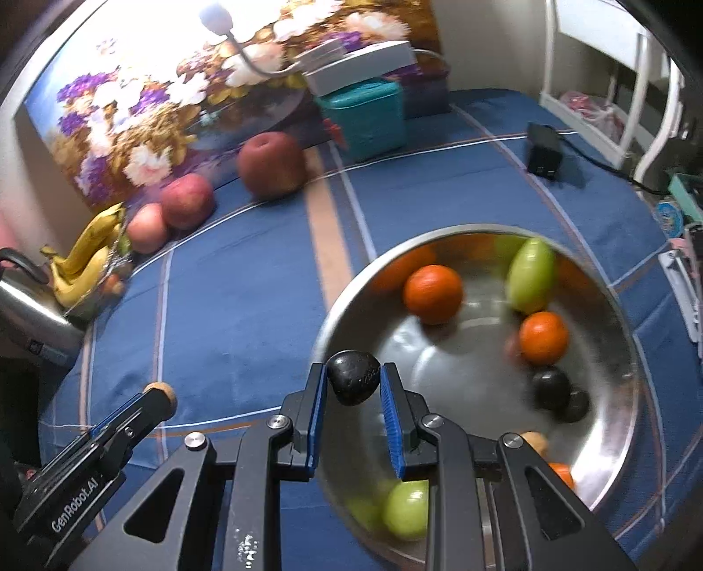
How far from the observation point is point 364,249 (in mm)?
223

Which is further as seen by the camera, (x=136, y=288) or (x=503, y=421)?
(x=136, y=288)

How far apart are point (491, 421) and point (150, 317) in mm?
352

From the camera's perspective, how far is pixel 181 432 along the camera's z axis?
189mm

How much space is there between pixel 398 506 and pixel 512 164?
331 mm

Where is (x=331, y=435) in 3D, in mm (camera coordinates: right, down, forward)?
(-11, 80, 146)

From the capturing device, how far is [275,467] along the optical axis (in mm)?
61

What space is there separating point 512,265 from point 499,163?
0.159m

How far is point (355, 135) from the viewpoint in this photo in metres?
0.248

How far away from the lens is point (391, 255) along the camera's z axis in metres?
0.178

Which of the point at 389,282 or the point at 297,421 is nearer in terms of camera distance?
the point at 297,421

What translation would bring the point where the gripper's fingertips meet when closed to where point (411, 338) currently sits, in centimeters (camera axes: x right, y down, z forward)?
(4.2, -1.1, 5.5)

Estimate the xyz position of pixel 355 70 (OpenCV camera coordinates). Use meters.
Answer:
(0.005, -0.232, 0.195)

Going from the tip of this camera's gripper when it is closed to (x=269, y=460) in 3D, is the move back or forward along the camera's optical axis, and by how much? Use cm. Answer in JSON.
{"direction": "back", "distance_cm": 7.0}

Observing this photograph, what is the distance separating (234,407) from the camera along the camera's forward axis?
0.190 m

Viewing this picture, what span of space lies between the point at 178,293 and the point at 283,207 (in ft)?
0.496

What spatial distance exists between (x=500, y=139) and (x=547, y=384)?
293mm

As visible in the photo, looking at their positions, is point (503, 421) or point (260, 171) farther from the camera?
point (260, 171)

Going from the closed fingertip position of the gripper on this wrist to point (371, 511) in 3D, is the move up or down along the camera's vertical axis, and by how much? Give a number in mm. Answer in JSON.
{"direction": "down", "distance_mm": 86}

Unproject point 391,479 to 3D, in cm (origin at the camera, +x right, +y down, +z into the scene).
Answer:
(2.7, 11.5, 14.6)

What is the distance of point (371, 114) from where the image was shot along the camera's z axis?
0.228 metres

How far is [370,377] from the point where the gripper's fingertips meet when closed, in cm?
1.8

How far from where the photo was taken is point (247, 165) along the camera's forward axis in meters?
0.239

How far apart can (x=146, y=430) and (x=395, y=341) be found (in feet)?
0.542

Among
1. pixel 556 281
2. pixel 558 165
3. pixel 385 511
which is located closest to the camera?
pixel 385 511

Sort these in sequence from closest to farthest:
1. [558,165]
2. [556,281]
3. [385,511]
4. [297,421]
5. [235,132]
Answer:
[297,421]
[385,511]
[556,281]
[558,165]
[235,132]

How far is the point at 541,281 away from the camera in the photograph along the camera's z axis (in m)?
0.141
